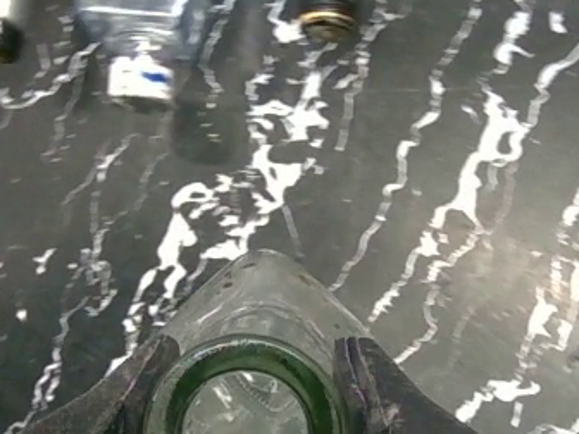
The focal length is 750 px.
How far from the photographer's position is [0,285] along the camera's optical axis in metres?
0.447

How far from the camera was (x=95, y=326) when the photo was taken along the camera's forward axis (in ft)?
1.395

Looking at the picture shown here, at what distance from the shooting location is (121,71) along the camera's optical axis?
386mm

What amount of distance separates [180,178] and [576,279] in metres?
0.219

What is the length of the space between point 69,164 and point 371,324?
205 mm

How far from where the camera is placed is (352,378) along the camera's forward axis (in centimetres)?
11.4

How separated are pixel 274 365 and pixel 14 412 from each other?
0.314 metres

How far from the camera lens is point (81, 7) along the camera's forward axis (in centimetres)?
38.2

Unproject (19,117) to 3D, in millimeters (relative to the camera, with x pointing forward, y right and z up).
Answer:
(466, -166, 60)

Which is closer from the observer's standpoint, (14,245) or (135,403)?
(135,403)

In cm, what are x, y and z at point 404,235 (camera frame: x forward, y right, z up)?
(38.7, 5.9, -1.0)

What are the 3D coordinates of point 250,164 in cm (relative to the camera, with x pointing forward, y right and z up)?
(41.8, -2.1, 2.9)

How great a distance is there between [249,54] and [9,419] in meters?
0.252

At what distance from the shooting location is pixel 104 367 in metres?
0.419

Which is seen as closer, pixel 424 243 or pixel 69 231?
pixel 424 243

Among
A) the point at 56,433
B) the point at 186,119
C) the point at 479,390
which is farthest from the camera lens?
the point at 186,119

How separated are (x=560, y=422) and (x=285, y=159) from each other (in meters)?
0.196

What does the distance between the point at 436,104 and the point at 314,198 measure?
0.267ft

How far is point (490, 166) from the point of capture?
38.2cm

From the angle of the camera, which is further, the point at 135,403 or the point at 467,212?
the point at 467,212

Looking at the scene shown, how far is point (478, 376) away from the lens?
1.193ft

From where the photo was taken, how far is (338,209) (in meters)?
0.400

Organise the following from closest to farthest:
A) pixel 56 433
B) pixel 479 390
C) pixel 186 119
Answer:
pixel 56 433, pixel 479 390, pixel 186 119
